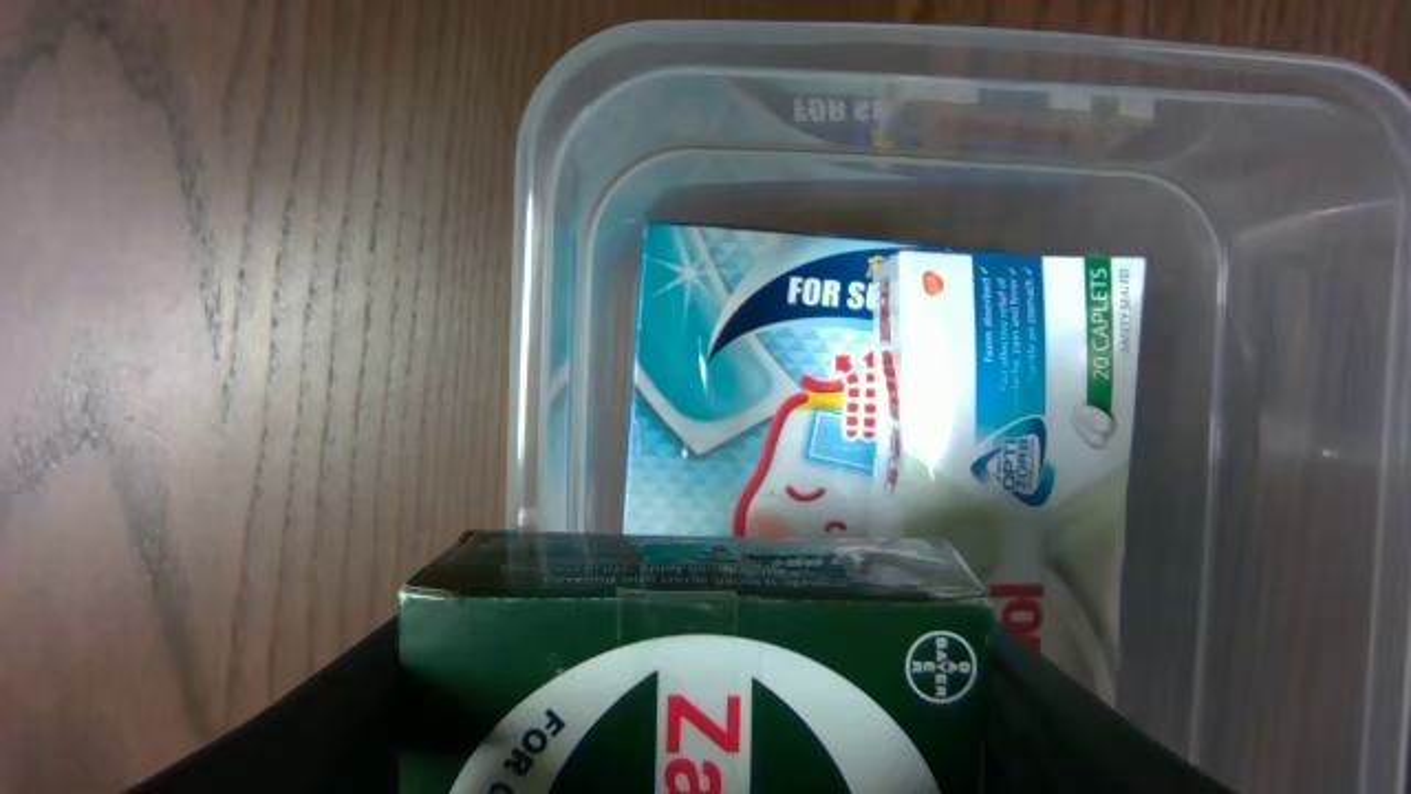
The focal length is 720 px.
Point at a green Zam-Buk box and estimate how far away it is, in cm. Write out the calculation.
Pixel: (717, 664)
Opposite edges: (402, 662), (986, 662)
Span in pixels = 986 - 402 = 584 px
True span ~ 6.1 cm
Distance = focal length * true span / span in pixels = 720 * 6.1 / 584 = 7.5 cm
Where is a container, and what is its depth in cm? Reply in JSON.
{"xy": [717, 120], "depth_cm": 18.9}
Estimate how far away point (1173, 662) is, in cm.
20.7
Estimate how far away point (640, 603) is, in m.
0.07
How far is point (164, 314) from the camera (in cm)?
19.2
